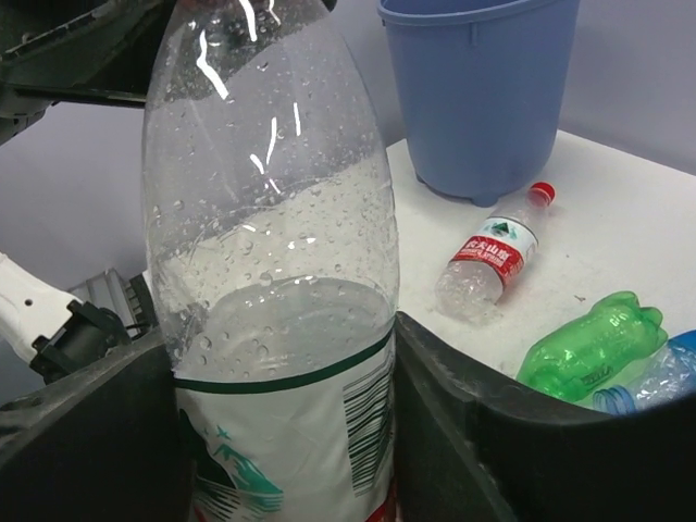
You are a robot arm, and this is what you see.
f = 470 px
<question>Which vertical edge of the frame is the closest one to the green bottle located at [617, 336], left or right?</question>
<answer>right</answer>
<question>When listing objects in order starting from the image's left edge, does the green bottle located at [617, 336] come before or after the gripper?</question>
<answer>after</answer>
